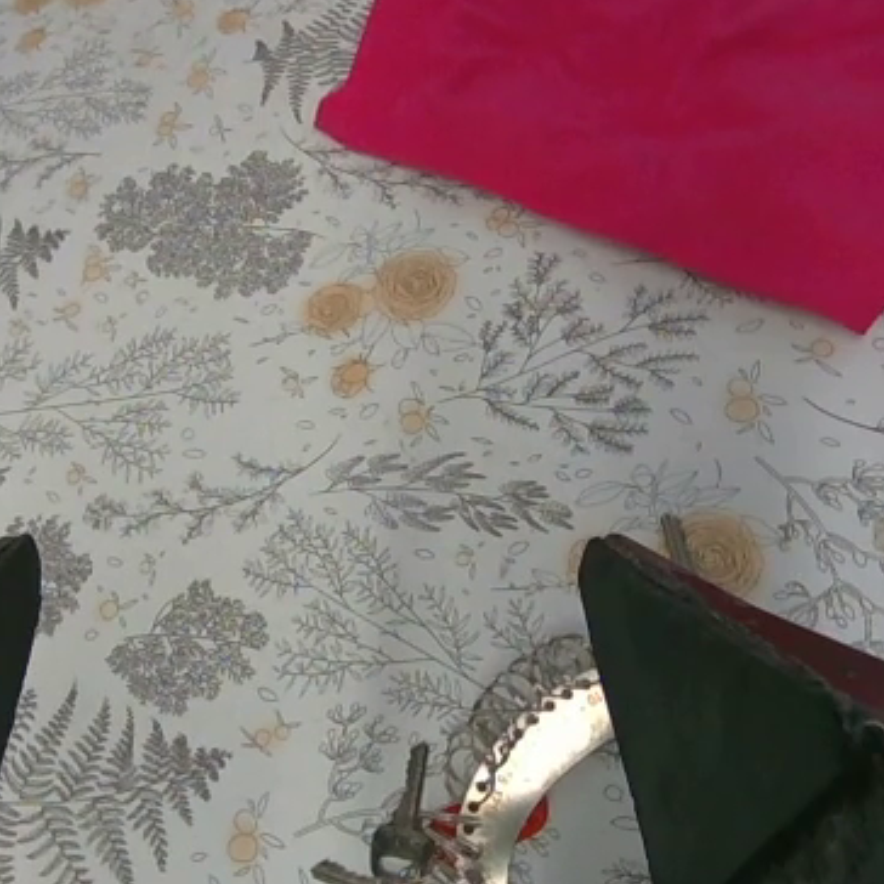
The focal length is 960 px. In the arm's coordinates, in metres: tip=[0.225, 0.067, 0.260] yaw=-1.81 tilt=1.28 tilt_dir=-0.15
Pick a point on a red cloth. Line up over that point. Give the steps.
Red cloth: pixel (698, 59)
Going straight down, the gripper lands at: (502, 720)
Gap right in the image ≈ 0.114 m
Gap up in the image ≈ 0.291 m
Image right, in the arm's axes = (cos(yaw), sin(yaw)) = (cos(-1.81), sin(-1.81)) = (-0.237, -0.972)
Image up, in the arm's axes = (-sin(yaw), cos(yaw)) = (0.972, -0.237)
Move = gap right × image right + gap up × image up = 0.114 × (-0.237, -0.972) + 0.291 × (0.972, -0.237) = (0.256, -0.180) m
Goal = tip + move = (0.225, 0.067) + (0.256, -0.180) = (0.481, -0.113) m
Distance to move = √(0.256² + (-0.180)²) = 0.313 m
Lined up already (within 0.02 m)? 0.313 ≥ 0.02, so no
